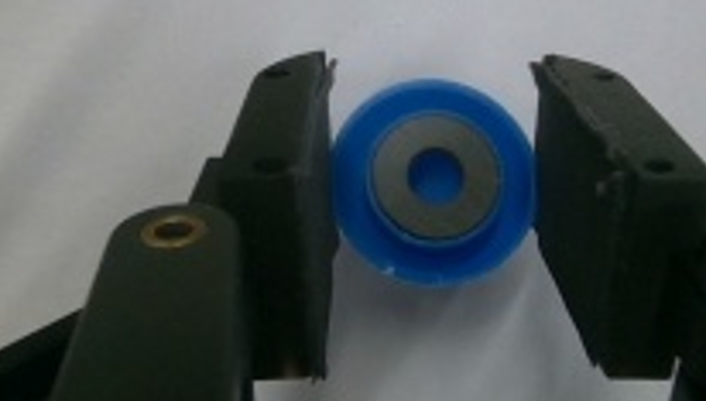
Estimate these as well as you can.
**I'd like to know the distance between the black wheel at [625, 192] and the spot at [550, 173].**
not in view

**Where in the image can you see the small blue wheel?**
[430, 241]

